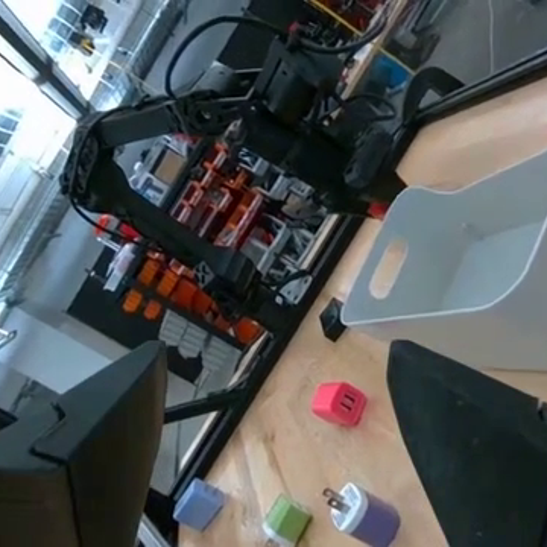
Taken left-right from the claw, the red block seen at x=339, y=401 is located 9.2 cm right.
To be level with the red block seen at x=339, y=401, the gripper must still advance 29.0 cm.
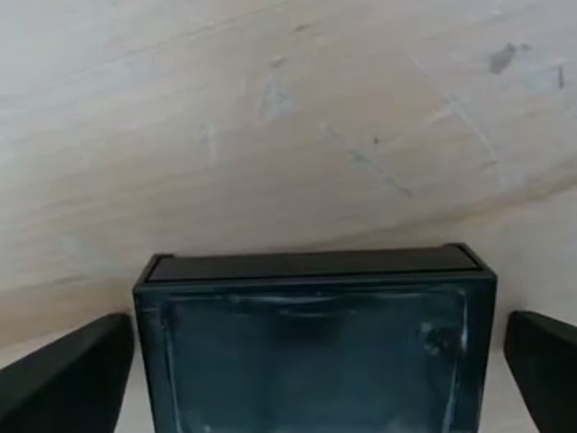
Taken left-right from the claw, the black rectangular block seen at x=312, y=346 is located 0.2 cm left.
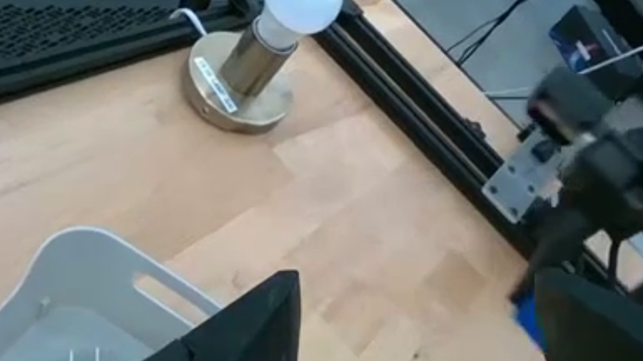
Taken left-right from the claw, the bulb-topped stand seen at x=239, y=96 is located 11.9 cm left.
